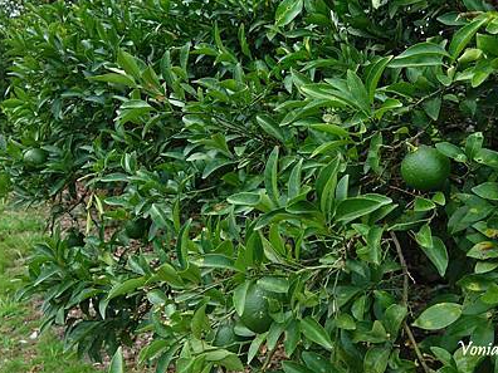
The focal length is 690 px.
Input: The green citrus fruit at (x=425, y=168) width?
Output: about 6.2 cm
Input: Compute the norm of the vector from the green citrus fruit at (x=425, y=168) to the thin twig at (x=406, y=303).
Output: about 17.8 cm
